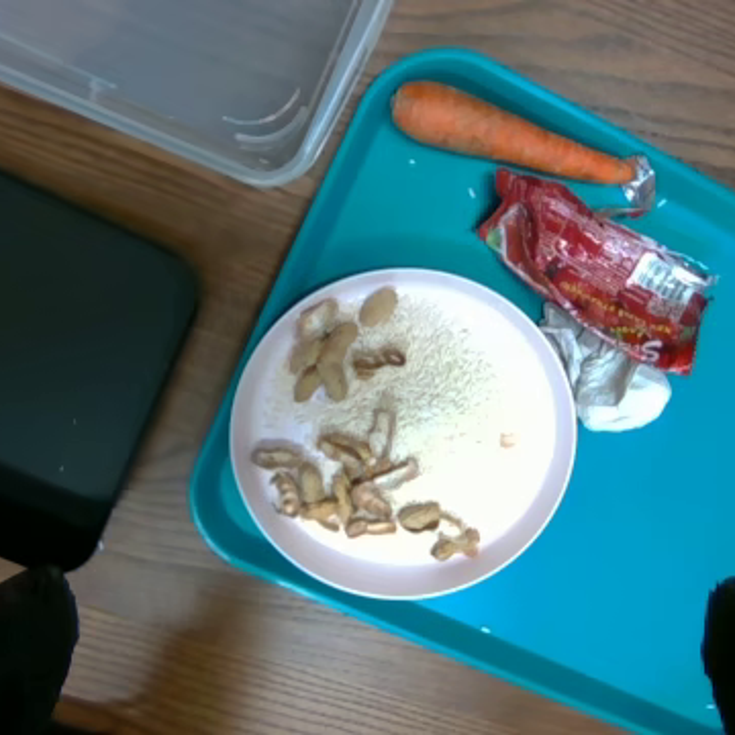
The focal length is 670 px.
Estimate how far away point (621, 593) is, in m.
0.405
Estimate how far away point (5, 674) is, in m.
0.079
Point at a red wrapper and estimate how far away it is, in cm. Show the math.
Position in the image: (601, 268)
Opposite edges: (497, 211), (697, 330)
Size in pixels = sqrt((697 - 497)^2 + (330 - 211)^2) = 233 px
True size: about 12.2 cm
Distance from the camera = focal length * true size / size in pixels = 670 * 12.2 / 233 = 35.1 cm
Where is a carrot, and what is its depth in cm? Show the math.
Position in the image: (446, 119)
Opposite edges: (393, 100), (629, 179)
Size in pixels = sqrt((629 - 393)^2 + (179 - 100)^2) = 249 px
True size: about 12.8 cm
Distance from the camera = focal length * true size / size in pixels = 670 * 12.8 / 249 = 34.4 cm
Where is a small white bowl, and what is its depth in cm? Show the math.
Position in the image: (364, 564)
Opposite edges: (231, 434), (574, 434)
Size in pixels = 574 - 231 = 343 px
True size: about 18.7 cm
Distance from the camera = focal length * true size / size in pixels = 670 * 18.7 / 343 = 36.5 cm
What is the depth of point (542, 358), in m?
0.354
